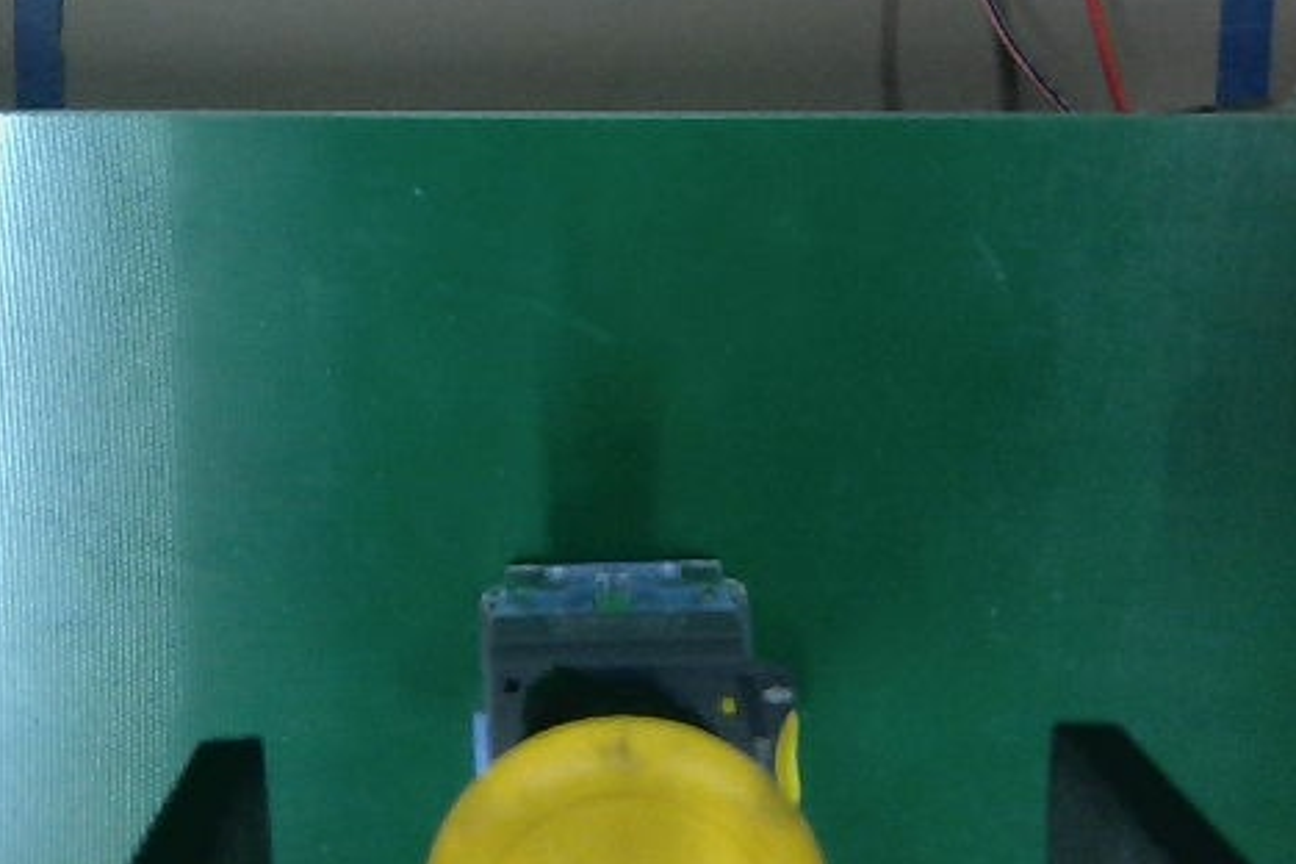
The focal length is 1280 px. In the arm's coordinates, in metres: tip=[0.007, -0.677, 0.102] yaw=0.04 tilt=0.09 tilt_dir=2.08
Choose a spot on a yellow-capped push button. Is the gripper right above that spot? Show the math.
Yellow-capped push button: pixel (630, 843)
Spot straight below the gripper: (651, 766)
Gap right in the picture ≈ -0.003 m
Gap up in the picture ≈ 0.000 m
Picture right, in the arm's axes = (cos(yaw), sin(yaw)) = (cos(0.04), sin(0.04)) = (0.999, 0.040)
Picture up, in the arm's axes = (-sin(yaw), cos(yaw)) = (-0.040, 0.999)
Move = gap right * picture right + gap up * picture up = -0.003 * (0.999, 0.040) + 0.000 * (-0.040, 0.999) = (-0.003, 0.000) m
New position = tip + move = (0.007, -0.677) + (-0.003, 0.000) = (0.004, -0.677) m
Distance to move = sqrt((-0.003)^2 + 0.000^2) = 0.003 m
Lined up (within 0.02 m)? 0.003 < 0.02, so yes
